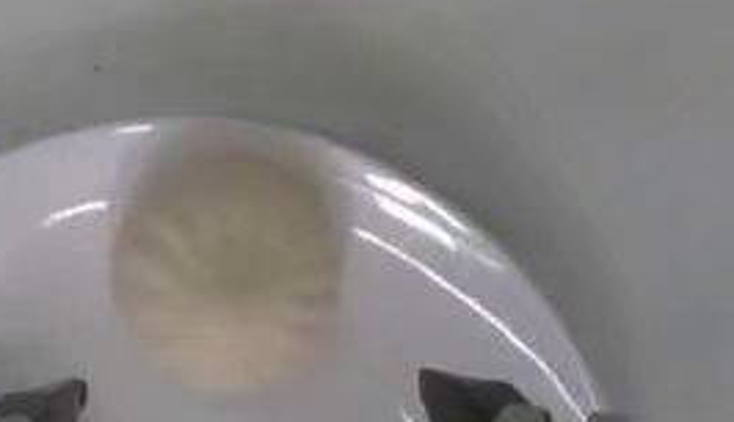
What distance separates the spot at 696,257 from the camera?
The camera is separated from the spot at 696,257 by 37.7 cm.

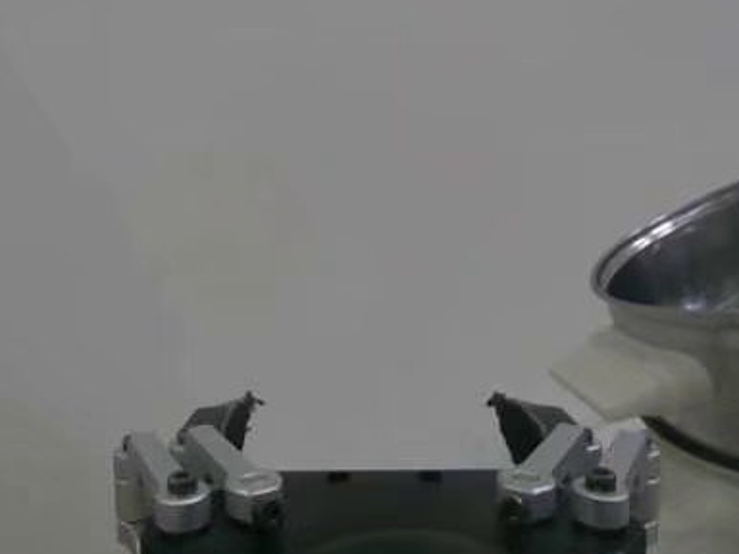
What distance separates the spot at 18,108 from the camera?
The camera is separated from the spot at 18,108 by 57.2 cm.

